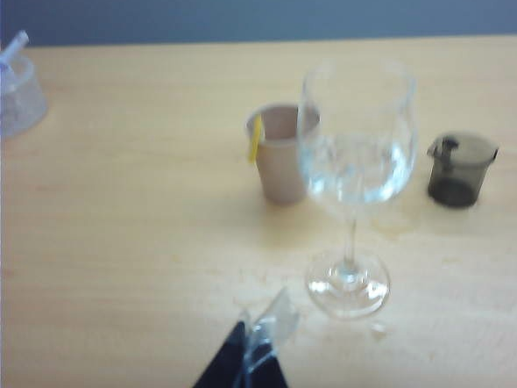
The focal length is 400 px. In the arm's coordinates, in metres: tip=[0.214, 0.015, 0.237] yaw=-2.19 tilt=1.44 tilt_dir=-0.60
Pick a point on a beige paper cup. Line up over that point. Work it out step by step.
Beige paper cup: pixel (283, 183)
Going straight down, the gripper lands: below the picture
Error right in the picture ~ -0.016 m
Error up in the picture ~ 0.277 m
Picture right, in the arm's axes = (cos(yaw), sin(yaw)) = (cos(-2.19), sin(-2.19)) = (-0.580, -0.814)
Picture up, in the arm's axes = (-sin(yaw), cos(yaw)) = (0.814, -0.580)
Move = error right * picture right + error up * picture up = -0.016 * (-0.580, -0.814) + 0.277 * (0.814, -0.580) = (0.235, -0.148) m
New position = tip + move = (0.214, 0.015) + (0.235, -0.148) = (0.449, -0.133) m
Distance to move = sqrt(0.235**2 + (-0.148)**2) = 0.278 m
Lined up before moving (within 0.02 m)? 0.278 >= 0.02, so no
